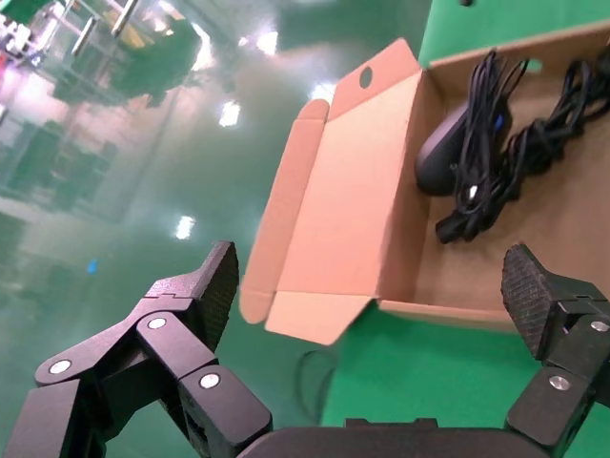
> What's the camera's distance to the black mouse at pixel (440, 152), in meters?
0.327 meters
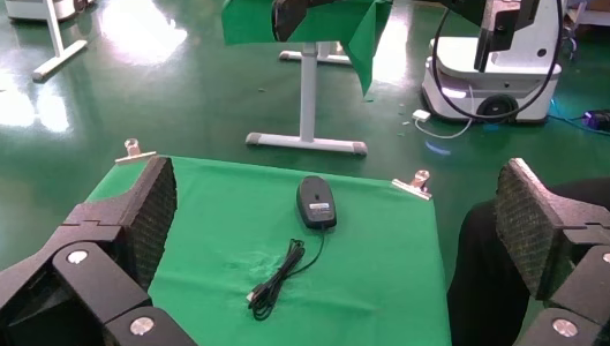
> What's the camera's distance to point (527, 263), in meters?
0.133 meters
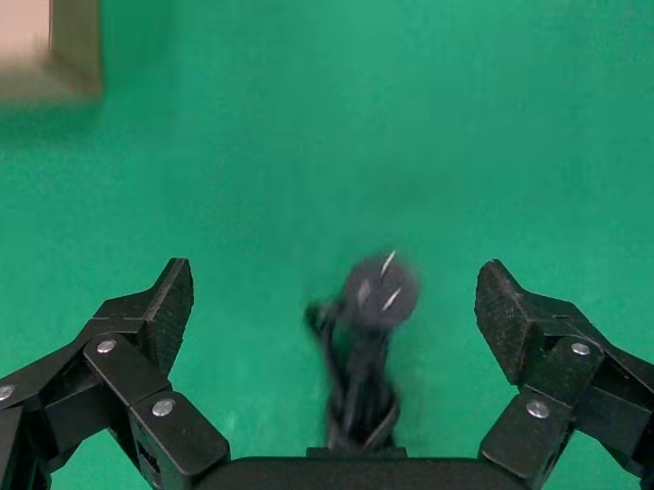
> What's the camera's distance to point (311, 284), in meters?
0.209 meters
